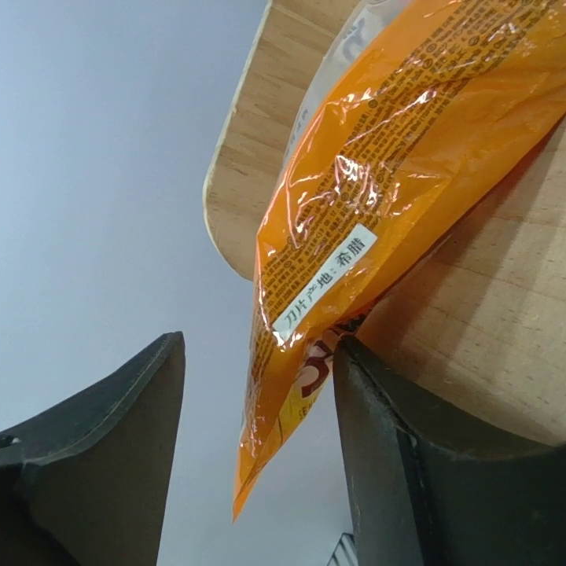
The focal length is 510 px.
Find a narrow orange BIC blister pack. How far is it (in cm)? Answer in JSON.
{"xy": [465, 81], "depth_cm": 10.0}
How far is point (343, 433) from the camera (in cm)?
12.2
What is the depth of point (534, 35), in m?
0.095
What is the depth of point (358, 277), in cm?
11.3
